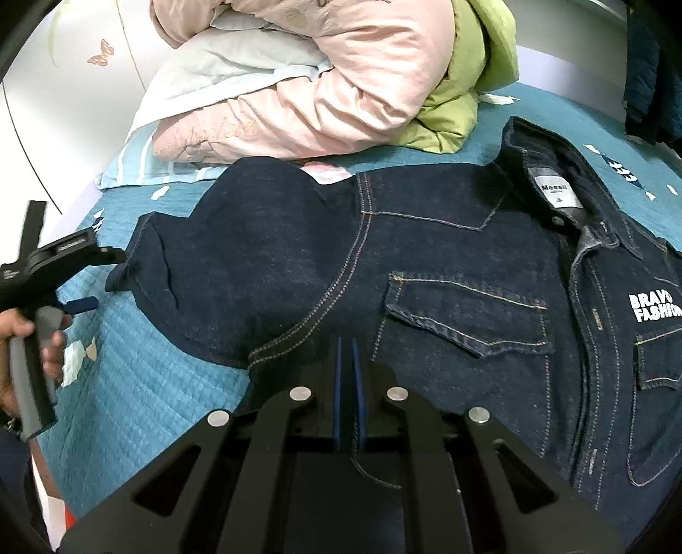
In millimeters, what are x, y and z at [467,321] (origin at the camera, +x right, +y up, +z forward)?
(72, -25, 138)

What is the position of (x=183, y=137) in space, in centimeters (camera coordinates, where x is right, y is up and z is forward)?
(-21.7, 19.2, 27.3)

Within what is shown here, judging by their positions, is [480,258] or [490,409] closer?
[490,409]

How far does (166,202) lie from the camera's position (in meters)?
0.32

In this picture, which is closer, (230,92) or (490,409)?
(490,409)

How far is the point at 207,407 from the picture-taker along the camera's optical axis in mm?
139

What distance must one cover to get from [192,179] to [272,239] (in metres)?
0.27

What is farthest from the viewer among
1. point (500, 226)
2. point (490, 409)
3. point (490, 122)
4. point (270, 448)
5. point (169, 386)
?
point (490, 122)

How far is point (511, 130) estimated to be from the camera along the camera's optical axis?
0.19 metres

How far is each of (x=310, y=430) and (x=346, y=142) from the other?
248mm

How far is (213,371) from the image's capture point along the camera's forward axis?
15.4 centimetres

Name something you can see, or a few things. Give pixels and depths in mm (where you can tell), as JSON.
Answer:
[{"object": "green duvet", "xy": [469, 85], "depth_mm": 242}, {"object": "dark denim jacket", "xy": [447, 238], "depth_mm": 181}, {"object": "dark coat", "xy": [648, 64]}, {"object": "pink duvet", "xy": [341, 85], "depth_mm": 200}]

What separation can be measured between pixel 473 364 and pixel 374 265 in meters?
0.09

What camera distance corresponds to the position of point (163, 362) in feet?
0.54

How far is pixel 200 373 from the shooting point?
154mm

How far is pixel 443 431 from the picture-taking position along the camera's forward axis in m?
0.07

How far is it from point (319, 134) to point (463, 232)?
0.546ft

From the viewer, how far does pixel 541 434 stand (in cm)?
9.0
